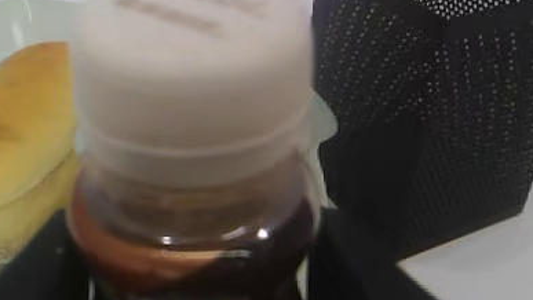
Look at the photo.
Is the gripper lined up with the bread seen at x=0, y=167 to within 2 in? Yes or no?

no

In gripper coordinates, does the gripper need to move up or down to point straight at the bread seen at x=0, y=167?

down

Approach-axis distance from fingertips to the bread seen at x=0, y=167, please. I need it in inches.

~3.7 in

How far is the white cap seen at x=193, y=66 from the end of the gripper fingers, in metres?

~0.049 m

